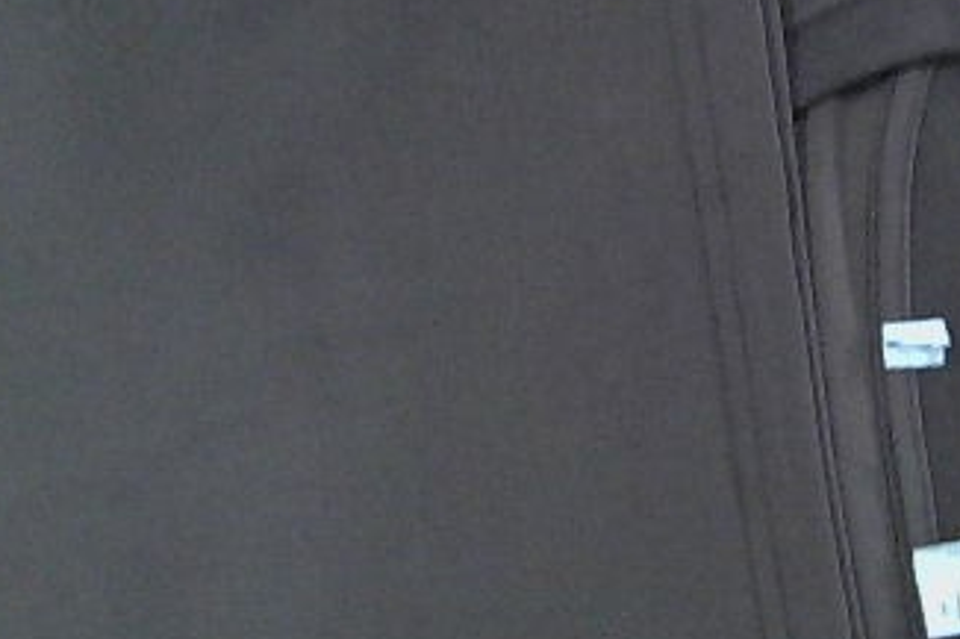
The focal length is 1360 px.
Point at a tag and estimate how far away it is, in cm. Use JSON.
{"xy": [946, 566], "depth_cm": 29.2}
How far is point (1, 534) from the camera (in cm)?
32.1
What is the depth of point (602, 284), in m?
0.298
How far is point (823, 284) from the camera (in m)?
0.292
